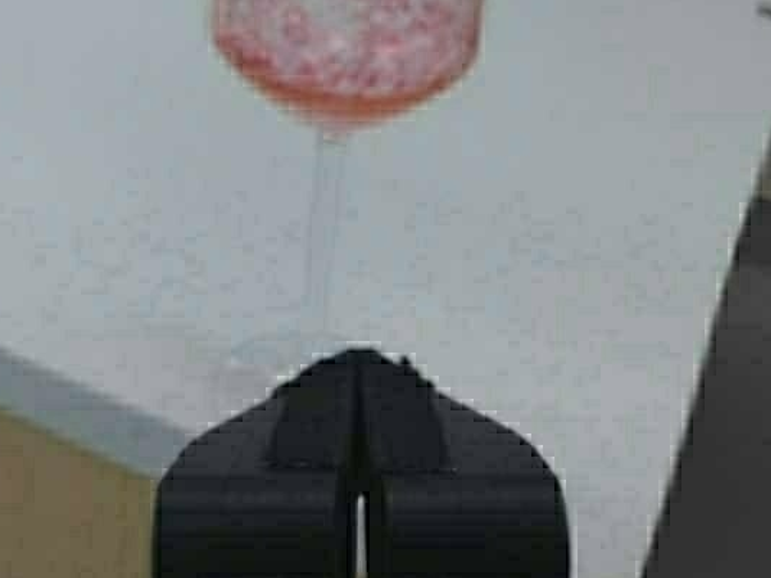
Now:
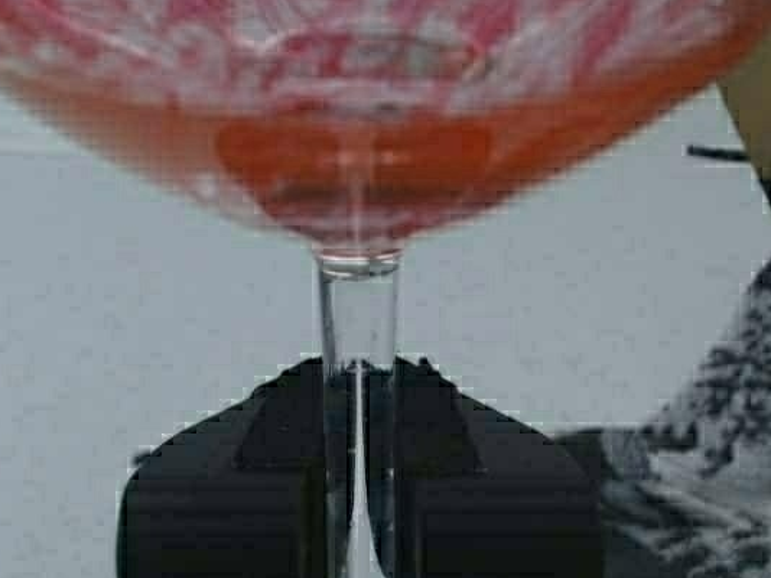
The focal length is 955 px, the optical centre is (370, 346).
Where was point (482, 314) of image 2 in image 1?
[522, 85]
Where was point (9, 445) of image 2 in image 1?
[220, 103]
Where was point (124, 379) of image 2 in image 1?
hidden
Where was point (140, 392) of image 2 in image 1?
hidden
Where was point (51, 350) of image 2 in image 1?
hidden
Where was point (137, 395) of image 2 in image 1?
hidden
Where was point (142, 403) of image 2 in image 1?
hidden
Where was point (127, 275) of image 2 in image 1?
hidden
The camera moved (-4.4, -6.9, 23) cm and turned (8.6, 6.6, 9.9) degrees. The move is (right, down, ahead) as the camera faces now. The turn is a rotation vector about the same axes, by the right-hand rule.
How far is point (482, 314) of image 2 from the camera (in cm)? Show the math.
Same point in image 1: (522, 85)
Lens distortion: small
With the camera's turn undone = (522, 85) rotated by (-8.6, -6.6, -9.9) degrees = (375, 223)
Shift in x = 375 - 482 = -107 px
Pixels from centre = 375 - 370 = 5 px
Depth = (focal length × move right - pixels from centre × move ahead) / shift = (955 × (-4.4) - 5 × 23) / (-107) = (-4202 - 115) / (-107) = -4317 / (-107) = 40.3 cm
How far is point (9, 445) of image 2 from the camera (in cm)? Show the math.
Same point in image 1: (220, 103)
Lens distortion: small
With the camera's turn undone = (220, 103) rotated by (-8.6, -6.6, -9.9) degrees = (82, 285)
Shift in y = 285 - 445 = -160 px
Pixels from centre = 285 - 346 = -61 px
Depth = (focal length × move down - pixels from centre × move ahead) / shift = (955 × (-6.9) - (-61) × 23) / (-160) = (-6589.5 - (-1403)) / (-160) = -5186.5 / (-160) = 32.4 cm
